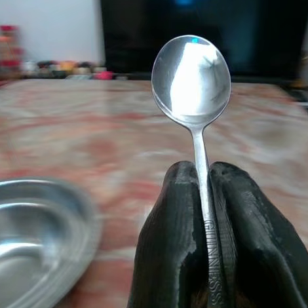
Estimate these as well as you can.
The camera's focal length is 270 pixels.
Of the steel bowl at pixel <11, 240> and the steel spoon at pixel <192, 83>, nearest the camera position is the steel spoon.
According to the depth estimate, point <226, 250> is 6.7 centimeters from the camera.
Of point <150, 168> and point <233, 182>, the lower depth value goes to point <233, 182>.
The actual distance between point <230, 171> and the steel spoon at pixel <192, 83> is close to 6.1 centimeters.
